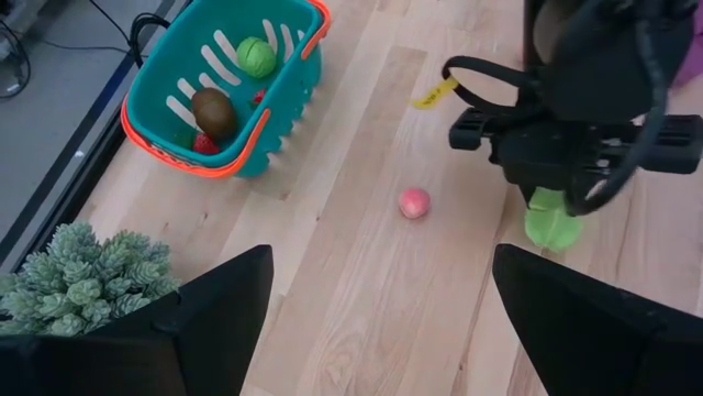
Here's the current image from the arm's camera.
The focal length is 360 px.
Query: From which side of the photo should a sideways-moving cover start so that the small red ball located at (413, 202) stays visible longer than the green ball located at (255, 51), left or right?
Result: left
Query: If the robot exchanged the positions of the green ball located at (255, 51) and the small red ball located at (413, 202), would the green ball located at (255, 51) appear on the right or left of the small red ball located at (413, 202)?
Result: right
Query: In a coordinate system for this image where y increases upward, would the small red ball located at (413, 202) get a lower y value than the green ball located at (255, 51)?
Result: yes
